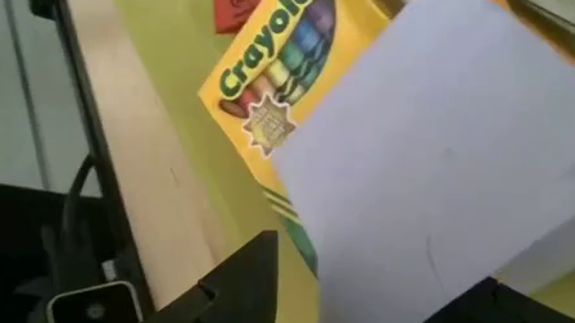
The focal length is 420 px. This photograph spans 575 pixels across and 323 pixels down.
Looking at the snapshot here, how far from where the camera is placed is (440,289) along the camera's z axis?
0.076 meters

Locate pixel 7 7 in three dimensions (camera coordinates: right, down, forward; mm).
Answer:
(-1399, -772, 2132)

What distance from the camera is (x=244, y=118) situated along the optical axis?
0.150m

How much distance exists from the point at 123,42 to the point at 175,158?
83mm

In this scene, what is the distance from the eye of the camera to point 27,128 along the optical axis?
6.439 ft

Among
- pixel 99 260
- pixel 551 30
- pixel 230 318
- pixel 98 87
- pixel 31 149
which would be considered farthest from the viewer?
pixel 31 149

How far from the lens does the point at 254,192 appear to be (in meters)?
0.145

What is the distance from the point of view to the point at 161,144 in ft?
0.742

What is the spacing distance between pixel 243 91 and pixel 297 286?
0.069 meters

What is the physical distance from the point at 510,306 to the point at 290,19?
10.6cm

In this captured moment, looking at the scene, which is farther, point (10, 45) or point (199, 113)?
point (10, 45)

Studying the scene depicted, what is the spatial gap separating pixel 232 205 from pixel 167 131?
96 millimetres

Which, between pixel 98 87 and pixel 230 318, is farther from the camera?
pixel 98 87

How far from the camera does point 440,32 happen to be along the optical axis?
91 mm

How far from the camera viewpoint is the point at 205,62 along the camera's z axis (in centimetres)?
19.7

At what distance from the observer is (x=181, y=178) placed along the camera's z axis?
216 millimetres

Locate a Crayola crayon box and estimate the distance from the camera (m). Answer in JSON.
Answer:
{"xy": [279, 64], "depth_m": 0.141}

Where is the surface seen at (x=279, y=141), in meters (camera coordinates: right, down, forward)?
(-0.003, -0.007, 0.142)
